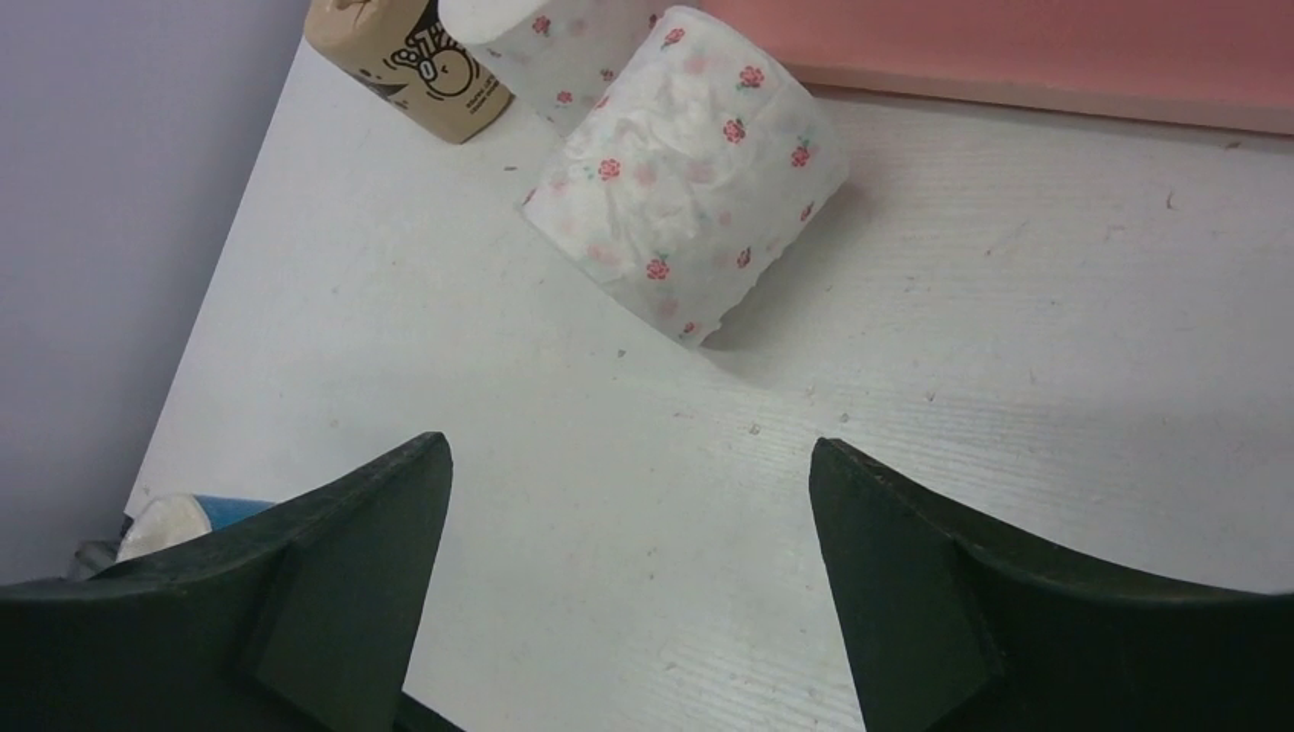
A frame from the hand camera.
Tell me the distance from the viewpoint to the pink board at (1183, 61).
24 centimetres
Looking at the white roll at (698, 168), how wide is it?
10 centimetres
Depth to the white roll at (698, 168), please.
27 centimetres
